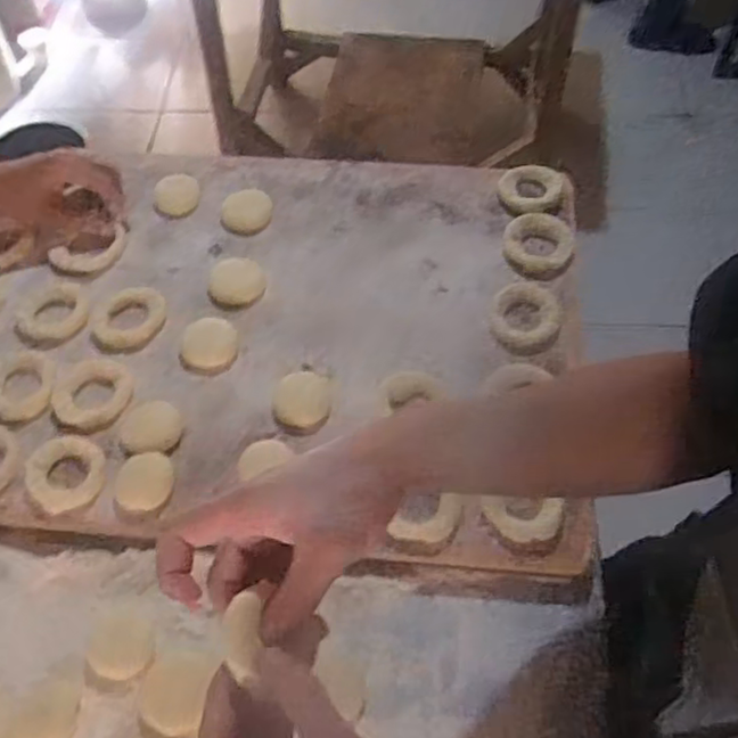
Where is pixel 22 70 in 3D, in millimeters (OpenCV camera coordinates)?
(-1135, -979, 2551)

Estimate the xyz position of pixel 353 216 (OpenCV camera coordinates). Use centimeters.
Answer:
(-1.5, -15.1, 77.4)

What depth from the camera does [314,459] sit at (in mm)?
399

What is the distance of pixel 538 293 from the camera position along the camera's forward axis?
0.701m

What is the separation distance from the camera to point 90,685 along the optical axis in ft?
1.760

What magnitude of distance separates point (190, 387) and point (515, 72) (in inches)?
76.57

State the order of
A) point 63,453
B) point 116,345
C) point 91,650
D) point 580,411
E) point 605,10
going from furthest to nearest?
point 605,10
point 116,345
point 63,453
point 91,650
point 580,411

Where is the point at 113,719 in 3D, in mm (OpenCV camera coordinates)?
(-173, 236, 526)

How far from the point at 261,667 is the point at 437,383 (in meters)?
0.334

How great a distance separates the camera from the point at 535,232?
2.425 feet

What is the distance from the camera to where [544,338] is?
0.673 metres

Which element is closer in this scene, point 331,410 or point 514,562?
point 514,562

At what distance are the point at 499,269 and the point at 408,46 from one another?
6.404 ft

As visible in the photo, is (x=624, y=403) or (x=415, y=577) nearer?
(x=624, y=403)

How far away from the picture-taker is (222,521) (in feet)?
1.263

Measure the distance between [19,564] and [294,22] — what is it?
6.935 ft

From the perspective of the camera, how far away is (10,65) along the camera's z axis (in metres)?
2.509

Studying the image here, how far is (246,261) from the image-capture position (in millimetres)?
741

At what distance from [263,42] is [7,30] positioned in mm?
835

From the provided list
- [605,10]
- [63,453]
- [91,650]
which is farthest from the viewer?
[605,10]

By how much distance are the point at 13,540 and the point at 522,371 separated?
428mm

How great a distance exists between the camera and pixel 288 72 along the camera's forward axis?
246.3 centimetres

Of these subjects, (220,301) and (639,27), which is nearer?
(220,301)
